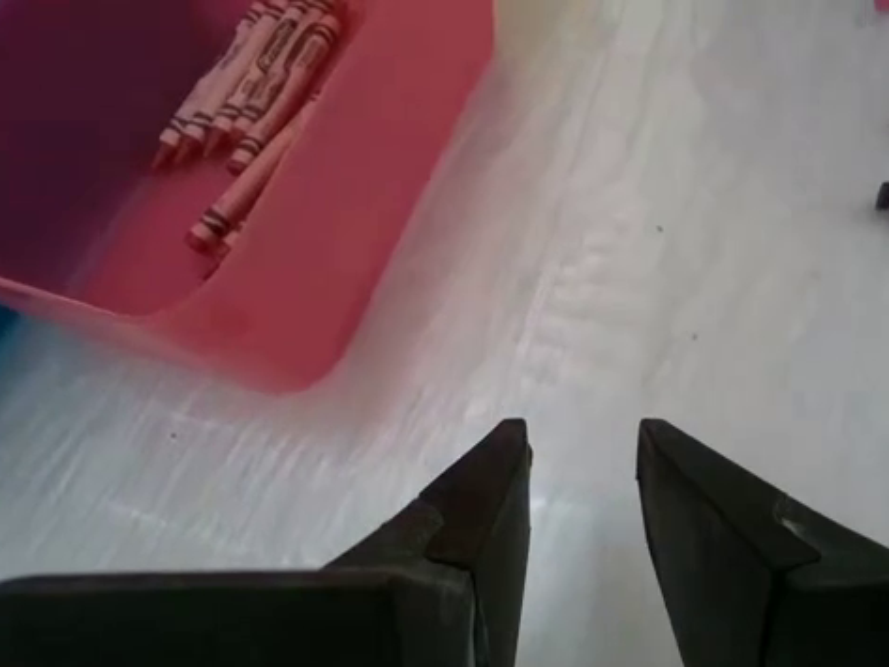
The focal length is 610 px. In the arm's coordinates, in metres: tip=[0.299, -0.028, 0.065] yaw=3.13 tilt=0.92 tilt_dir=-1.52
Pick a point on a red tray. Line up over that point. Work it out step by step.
Red tray: pixel (373, 209)
Going straight down, the gripper lands at: (583, 538)
Offset right in the image ≈ -0.058 m
Offset up in the image ≈ 0.088 m
Image right, in the arm's axes = (cos(yaw), sin(yaw)) = (cos(3.13), sin(3.13)) = (-1.000, 0.012)
Image up, in the arm's axes = (-sin(yaw), cos(yaw)) = (-0.012, -1.000)
Move = offset right × image right + offset up × image up = -0.058 × (-1.000, 0.012) + 0.088 × (-0.012, -1.000) = (0.057, -0.089) m
New position = tip + move = (0.299, -0.028) + (0.057, -0.089) = (0.356, -0.117) m
Distance to move = √(0.057² + (-0.089)²) = 0.106 m
Lined up already (within 0.02 m)? 0.106 ≥ 0.02, so no
